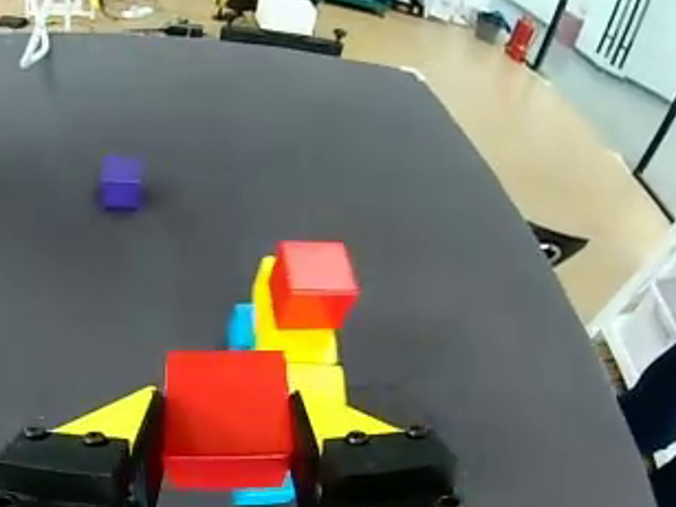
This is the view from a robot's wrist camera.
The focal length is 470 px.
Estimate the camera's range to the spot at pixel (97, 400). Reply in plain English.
The depth of the spot at pixel (97, 400) is 0.24 meters.
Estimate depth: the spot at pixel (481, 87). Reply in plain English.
Looking through the camera, the spot at pixel (481, 87) is about 3.16 meters away.
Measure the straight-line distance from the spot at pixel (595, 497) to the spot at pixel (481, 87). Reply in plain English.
The 3D distance between the spot at pixel (595, 497) and the spot at pixel (481, 87) comes to 3.30 meters.
